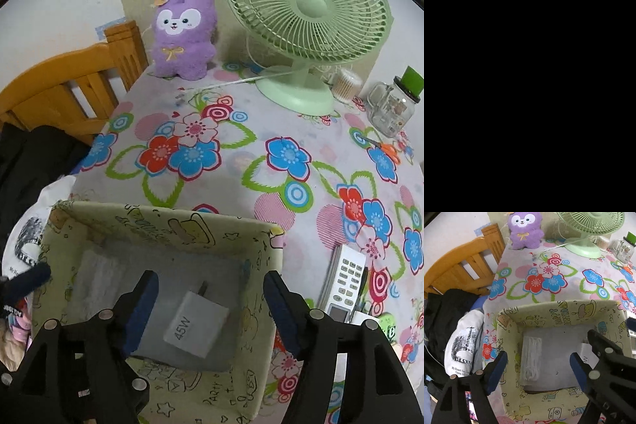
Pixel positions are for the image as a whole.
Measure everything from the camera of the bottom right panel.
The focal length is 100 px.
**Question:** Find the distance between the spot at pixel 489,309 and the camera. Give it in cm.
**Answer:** 26.5

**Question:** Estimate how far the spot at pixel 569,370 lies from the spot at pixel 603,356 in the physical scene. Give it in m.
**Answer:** 0.140

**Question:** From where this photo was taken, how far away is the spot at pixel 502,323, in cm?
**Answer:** 13.5

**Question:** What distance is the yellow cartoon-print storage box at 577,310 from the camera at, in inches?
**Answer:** 5.4

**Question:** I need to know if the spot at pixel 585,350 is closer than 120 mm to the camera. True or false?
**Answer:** False.

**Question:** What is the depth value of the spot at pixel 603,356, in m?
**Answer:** 0.058

